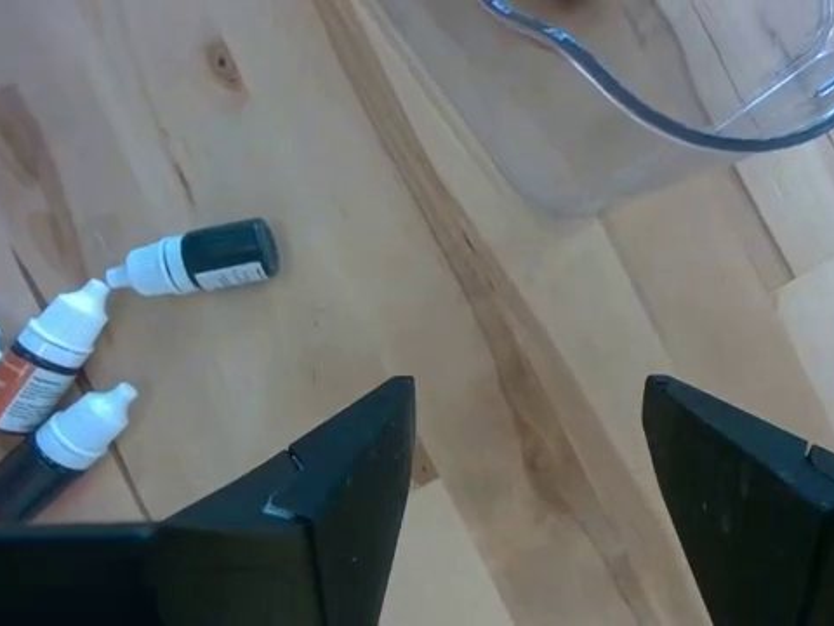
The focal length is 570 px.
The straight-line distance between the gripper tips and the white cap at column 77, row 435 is 14.2 cm.
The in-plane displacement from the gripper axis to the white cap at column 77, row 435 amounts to 13.1 cm left and 3.5 cm down.
